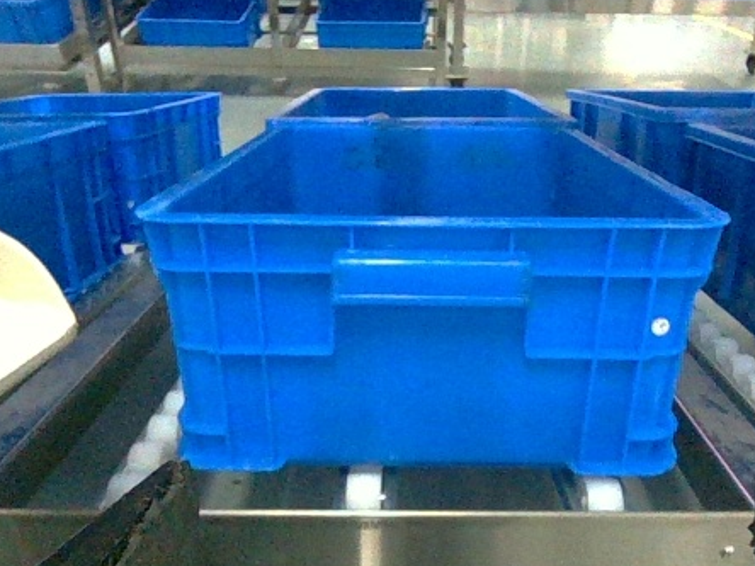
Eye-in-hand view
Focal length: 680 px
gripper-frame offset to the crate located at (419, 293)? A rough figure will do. Left by 7 millimetres, down by 90 millimetres, forward by 248 millimetres
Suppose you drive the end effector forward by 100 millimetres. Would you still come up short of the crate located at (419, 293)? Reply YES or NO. YES
